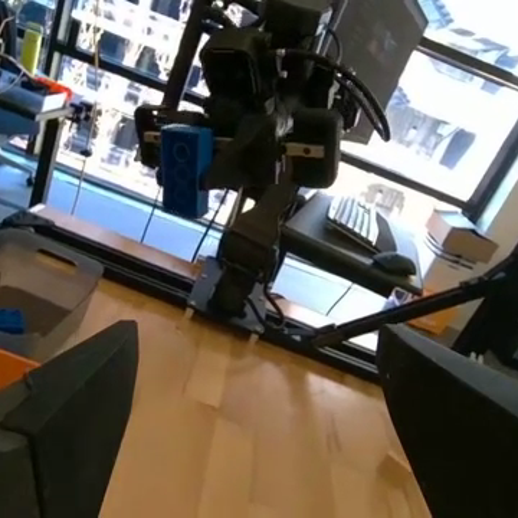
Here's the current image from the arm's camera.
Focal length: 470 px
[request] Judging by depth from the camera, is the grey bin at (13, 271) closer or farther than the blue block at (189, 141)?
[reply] farther
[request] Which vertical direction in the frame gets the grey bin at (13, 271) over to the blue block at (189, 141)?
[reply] up
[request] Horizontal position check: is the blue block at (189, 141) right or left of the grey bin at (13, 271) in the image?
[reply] right
